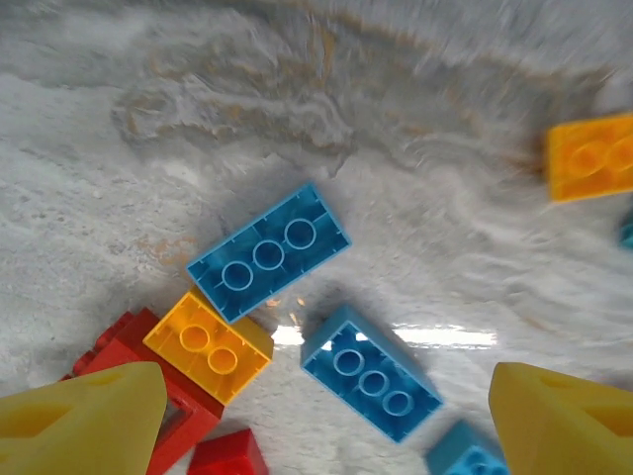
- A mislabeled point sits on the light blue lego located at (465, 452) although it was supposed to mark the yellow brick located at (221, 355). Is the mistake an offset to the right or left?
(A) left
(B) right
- (B) right
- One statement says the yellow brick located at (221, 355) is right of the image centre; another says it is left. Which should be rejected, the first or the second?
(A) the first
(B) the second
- (A) the first
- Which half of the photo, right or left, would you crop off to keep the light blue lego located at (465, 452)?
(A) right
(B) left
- (B) left
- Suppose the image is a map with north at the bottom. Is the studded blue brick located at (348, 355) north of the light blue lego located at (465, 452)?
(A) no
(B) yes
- (A) no
